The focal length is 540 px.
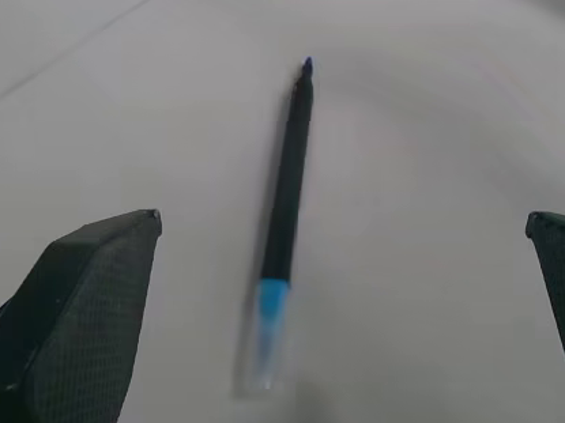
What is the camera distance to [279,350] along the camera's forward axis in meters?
0.16

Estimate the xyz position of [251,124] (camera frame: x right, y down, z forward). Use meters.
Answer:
(-0.012, -0.035, 0.213)

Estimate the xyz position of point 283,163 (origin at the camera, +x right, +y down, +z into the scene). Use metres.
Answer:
(0.001, -0.018, 0.196)

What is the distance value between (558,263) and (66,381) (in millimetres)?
79

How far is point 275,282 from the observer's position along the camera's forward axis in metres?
0.17

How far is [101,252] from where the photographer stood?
75mm

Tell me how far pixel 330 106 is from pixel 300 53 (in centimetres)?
3.4

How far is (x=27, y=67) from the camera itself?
9.64 inches

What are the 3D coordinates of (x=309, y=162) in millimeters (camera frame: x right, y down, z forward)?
(10, -18, 200)

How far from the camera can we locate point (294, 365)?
0.16 metres

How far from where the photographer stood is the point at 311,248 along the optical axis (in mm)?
180

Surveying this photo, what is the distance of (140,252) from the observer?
0.309 feet

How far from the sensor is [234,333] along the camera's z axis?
164 mm

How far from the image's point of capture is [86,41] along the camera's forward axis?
0.25m
